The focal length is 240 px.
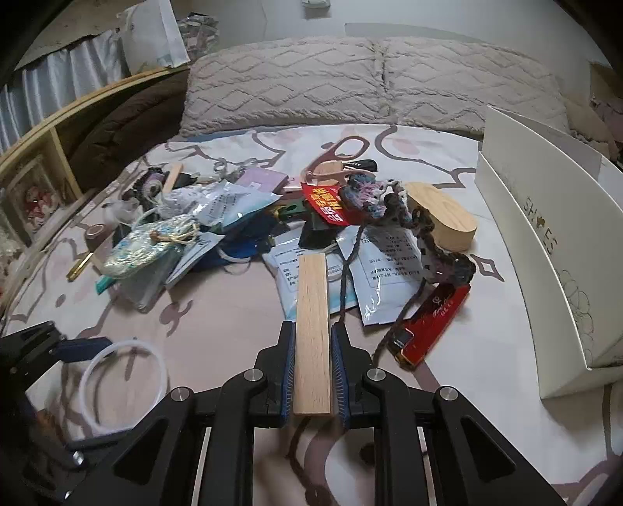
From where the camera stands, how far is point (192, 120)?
1.929ft

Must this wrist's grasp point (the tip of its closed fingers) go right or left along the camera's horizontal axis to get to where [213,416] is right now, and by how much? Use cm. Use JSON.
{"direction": "left", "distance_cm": 3.4}

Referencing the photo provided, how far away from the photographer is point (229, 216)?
0.204m

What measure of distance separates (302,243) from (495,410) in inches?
7.33

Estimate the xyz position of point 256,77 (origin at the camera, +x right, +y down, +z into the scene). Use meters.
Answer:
(-0.168, -0.564, 0.529)

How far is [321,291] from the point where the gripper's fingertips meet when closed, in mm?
25

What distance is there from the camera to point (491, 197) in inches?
8.61

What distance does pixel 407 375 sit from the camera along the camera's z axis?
0.119 meters

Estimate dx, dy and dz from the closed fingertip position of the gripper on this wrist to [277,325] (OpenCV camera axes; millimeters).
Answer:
(-25, 1, 25)

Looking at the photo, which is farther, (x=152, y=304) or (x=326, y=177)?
(x=326, y=177)

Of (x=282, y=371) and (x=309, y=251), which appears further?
(x=309, y=251)

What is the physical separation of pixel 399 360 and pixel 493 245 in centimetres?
15.8

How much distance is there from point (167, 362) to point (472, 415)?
174 millimetres

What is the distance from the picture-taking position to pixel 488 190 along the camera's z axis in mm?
227

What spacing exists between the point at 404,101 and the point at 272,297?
643mm

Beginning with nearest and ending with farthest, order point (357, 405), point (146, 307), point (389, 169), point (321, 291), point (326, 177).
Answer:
point (357, 405), point (321, 291), point (146, 307), point (326, 177), point (389, 169)

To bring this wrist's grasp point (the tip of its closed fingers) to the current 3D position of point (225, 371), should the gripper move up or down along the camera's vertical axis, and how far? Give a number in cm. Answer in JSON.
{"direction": "down", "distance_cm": 2.7}

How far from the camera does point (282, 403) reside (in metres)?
0.067

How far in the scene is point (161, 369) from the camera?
0.436 feet

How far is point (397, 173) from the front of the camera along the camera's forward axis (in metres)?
0.289

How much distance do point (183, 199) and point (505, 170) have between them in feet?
1.162

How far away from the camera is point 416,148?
1.081ft

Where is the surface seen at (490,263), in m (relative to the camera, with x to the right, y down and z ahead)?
(0.154, -0.005, 0.170)

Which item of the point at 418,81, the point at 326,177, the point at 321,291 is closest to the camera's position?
the point at 321,291

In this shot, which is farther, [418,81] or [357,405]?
[418,81]

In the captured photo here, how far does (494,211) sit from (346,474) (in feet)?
0.928

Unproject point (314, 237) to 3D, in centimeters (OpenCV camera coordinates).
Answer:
(0.1, -2.5, 19.1)
